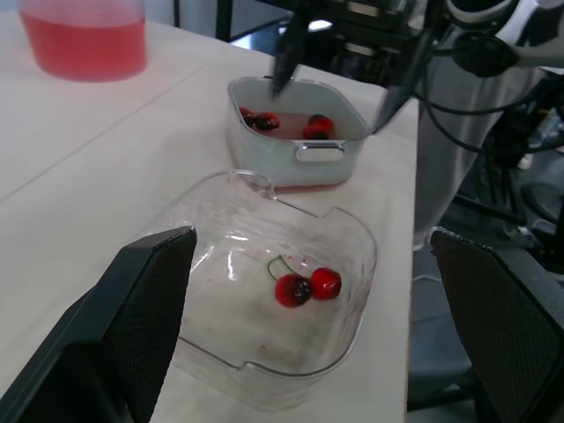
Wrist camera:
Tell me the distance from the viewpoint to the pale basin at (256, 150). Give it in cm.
36.3 centimetres
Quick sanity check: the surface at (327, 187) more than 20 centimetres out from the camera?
yes
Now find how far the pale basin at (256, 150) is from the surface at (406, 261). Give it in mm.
198 millimetres
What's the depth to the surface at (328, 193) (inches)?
17.1 inches
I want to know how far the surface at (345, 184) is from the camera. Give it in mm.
457 millimetres
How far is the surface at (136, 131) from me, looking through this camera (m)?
0.459 metres
